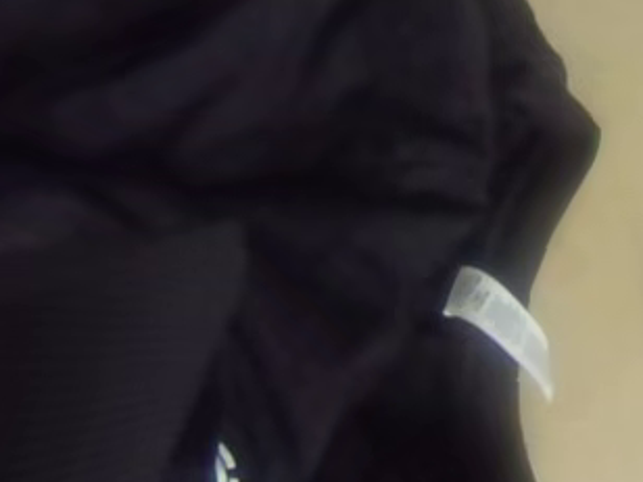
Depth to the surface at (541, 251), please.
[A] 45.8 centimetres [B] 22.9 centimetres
[B]
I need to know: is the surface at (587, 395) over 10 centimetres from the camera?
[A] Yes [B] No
[A]
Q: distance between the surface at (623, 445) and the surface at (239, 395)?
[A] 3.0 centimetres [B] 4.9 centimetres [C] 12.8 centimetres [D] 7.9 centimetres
[C]
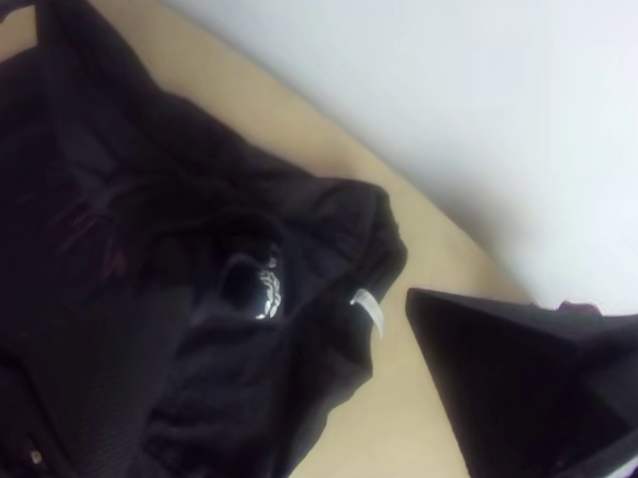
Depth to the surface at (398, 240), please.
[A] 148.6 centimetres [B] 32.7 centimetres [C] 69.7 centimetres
[B]
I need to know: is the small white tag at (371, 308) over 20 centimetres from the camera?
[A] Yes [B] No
[A]
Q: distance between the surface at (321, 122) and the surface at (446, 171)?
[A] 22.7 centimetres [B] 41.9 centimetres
[A]
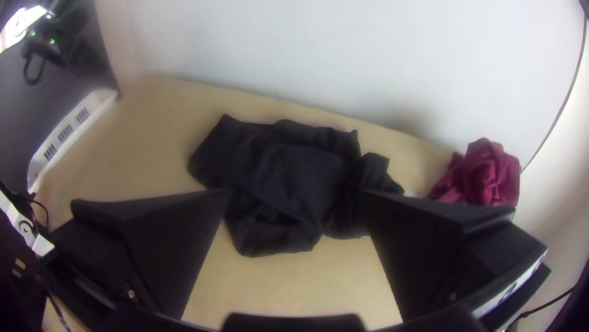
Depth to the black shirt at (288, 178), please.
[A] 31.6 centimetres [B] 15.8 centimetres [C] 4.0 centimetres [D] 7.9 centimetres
[A]
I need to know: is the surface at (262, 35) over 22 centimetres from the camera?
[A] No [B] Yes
[B]
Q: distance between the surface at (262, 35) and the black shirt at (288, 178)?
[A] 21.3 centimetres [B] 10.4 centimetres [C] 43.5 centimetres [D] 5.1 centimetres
[C]
